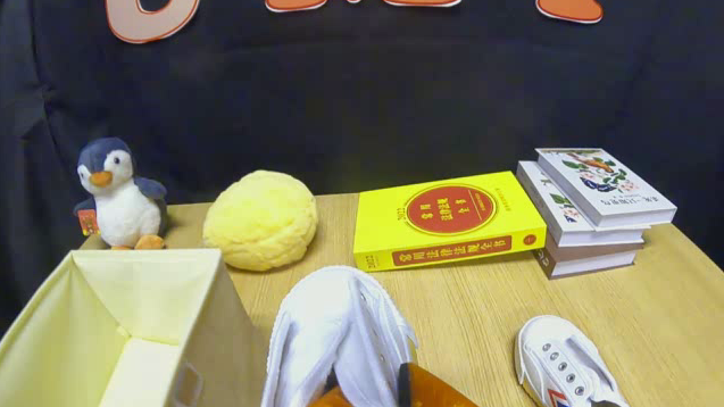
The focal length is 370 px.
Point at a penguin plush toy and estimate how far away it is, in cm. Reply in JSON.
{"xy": [129, 197], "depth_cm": 50.9}
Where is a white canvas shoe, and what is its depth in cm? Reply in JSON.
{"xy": [567, 379], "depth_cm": 26.2}
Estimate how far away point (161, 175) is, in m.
0.774
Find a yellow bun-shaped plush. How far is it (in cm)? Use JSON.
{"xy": [259, 225], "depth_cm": 45.5}
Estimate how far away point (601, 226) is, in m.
0.455
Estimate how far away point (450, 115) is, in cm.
69.2
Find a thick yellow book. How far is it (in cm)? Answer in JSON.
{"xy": [451, 219], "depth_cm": 51.1}
